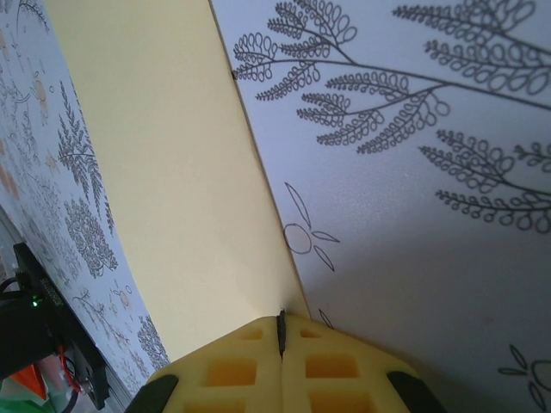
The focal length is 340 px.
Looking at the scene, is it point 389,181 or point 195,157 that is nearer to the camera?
point 389,181

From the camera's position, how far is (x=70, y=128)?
16.7 cm

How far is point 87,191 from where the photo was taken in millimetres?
176

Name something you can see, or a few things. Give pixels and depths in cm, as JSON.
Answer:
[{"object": "sheet", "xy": [171, 171], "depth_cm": 10.7}, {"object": "green light", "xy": [34, 303], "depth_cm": 30.9}]

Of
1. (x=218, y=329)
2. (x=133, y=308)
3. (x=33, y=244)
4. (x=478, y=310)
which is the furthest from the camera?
(x=33, y=244)

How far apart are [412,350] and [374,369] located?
0.01 metres

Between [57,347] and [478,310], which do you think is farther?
[57,347]

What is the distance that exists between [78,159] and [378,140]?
6.46 inches

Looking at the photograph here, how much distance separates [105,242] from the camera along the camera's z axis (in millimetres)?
179

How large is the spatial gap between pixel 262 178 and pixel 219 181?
0.02 metres

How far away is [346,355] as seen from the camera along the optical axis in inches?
2.75

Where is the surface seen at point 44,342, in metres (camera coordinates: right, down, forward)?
(-0.214, 0.124, 0.304)

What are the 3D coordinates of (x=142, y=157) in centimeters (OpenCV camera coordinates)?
(-4.8, -1.7, 11.8)

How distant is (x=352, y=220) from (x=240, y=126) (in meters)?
0.04

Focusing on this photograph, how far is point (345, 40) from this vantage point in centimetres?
6.0

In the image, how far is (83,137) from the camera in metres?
0.16

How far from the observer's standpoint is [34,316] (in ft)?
0.99

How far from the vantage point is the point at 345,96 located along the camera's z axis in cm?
6.3
